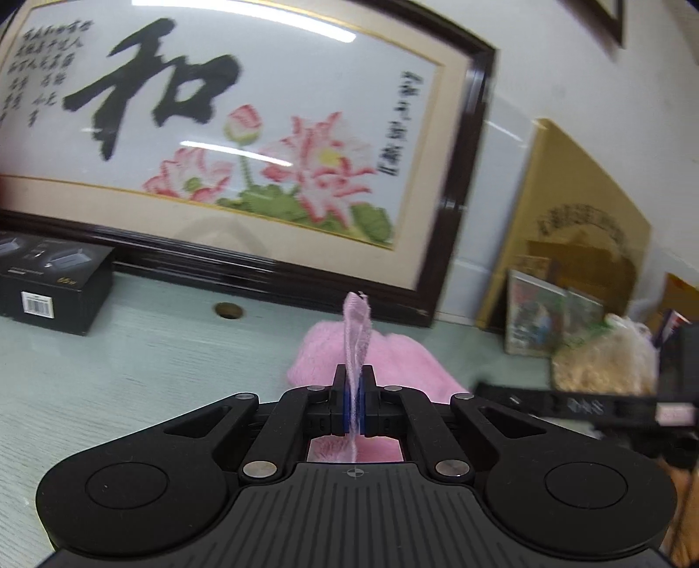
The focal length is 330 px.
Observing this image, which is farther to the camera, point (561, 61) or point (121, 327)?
point (561, 61)

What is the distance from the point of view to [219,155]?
0.323 m

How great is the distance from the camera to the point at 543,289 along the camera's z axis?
0.531 metres

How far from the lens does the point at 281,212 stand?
363mm

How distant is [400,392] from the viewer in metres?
0.104

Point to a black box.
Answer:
[52, 288]

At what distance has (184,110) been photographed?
292mm

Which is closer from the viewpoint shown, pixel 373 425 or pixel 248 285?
pixel 373 425

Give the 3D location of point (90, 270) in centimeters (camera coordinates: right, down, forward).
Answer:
(-23.7, -2.3, 21.8)

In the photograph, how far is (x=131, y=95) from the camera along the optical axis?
0.261m

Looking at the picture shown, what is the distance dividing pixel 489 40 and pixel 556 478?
0.578 m

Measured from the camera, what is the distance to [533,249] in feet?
1.675

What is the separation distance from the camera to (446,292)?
0.545 m

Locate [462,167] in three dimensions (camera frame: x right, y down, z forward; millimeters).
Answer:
(144, -176, 406)

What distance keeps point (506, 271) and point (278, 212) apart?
1.238 ft

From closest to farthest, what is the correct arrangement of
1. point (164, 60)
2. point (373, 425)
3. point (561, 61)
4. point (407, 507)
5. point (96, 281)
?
point (407, 507) < point (373, 425) < point (96, 281) < point (164, 60) < point (561, 61)

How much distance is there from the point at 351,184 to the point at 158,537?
1.269 ft

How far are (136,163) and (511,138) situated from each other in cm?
55.0
